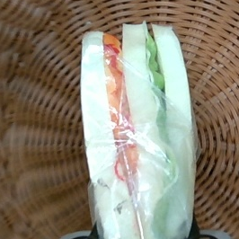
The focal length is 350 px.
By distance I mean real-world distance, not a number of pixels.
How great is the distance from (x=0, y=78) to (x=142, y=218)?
0.518 ft

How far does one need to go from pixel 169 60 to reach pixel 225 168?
11.4 centimetres

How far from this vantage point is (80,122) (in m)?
0.241

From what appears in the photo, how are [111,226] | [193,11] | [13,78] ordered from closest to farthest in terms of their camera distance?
[111,226], [193,11], [13,78]

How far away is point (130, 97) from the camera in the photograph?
0.461ft

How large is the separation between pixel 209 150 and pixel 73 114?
9.5cm

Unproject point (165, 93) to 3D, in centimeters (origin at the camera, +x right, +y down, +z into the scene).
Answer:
(1.9, -1.1, 14.3)

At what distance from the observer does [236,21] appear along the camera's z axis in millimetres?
214

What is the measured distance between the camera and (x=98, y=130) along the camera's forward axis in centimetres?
14.0

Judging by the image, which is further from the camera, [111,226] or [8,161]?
[8,161]

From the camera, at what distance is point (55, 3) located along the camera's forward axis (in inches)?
8.96

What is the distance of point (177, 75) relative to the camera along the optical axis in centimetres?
14.6

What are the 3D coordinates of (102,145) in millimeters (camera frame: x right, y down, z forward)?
(-6, 10, 138)

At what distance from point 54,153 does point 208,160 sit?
106 mm

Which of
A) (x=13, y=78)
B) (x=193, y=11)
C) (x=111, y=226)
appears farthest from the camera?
(x=13, y=78)

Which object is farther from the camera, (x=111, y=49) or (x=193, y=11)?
(x=193, y=11)

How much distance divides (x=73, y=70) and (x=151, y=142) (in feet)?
0.396

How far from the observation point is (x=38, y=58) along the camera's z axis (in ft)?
0.795

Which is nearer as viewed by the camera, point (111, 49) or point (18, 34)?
point (111, 49)

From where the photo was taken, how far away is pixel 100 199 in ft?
0.440

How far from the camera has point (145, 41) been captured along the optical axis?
15.2 centimetres

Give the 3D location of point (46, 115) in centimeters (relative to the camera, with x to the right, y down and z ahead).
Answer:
(-4.9, -0.3, 24.7)

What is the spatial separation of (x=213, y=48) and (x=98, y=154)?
0.398 ft
